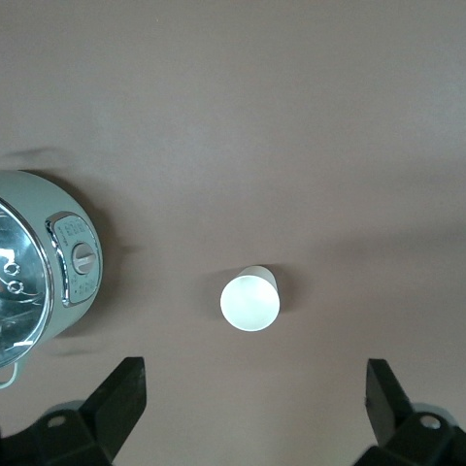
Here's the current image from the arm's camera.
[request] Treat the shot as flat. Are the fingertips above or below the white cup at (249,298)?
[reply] below
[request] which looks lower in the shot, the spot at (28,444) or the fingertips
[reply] the spot at (28,444)
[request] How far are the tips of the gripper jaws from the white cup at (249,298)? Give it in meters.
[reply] 0.325 meters
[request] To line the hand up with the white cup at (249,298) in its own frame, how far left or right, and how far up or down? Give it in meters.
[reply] 0.029 meters to the left, then 0.045 meters down
